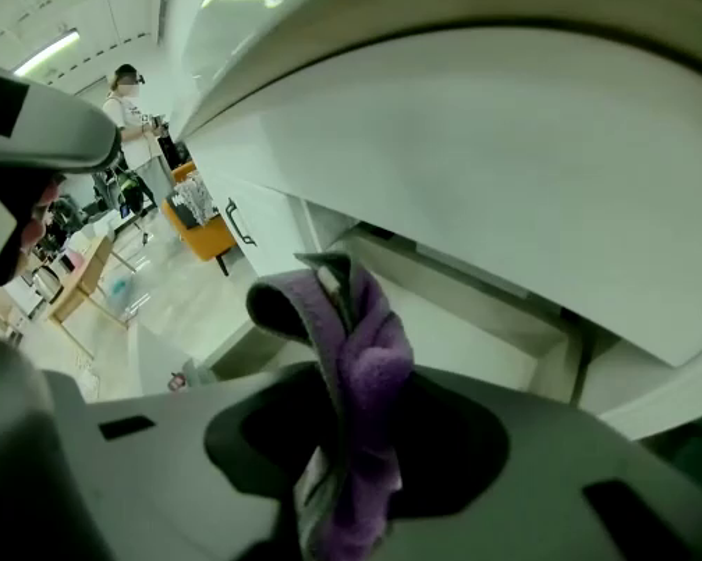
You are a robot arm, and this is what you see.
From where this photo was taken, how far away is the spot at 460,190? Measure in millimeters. 67 mm, roughly.
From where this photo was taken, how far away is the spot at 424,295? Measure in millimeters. 224 mm, roughly.
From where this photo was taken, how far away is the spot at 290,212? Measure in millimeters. 200 mm, roughly.
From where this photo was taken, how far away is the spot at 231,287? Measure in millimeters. 1102 mm, roughly.
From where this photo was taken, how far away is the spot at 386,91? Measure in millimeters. 56 mm, roughly.
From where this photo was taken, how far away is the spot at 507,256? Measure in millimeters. 70 mm, roughly.
